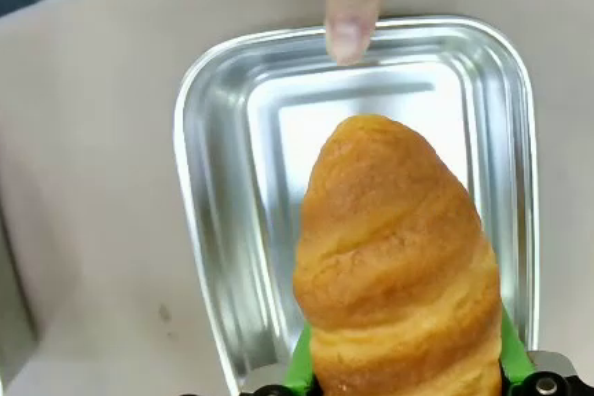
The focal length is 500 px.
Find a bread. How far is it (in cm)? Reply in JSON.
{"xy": [395, 277], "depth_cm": 10.2}
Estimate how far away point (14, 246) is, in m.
0.233
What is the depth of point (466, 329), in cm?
10.5
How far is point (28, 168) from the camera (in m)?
0.222
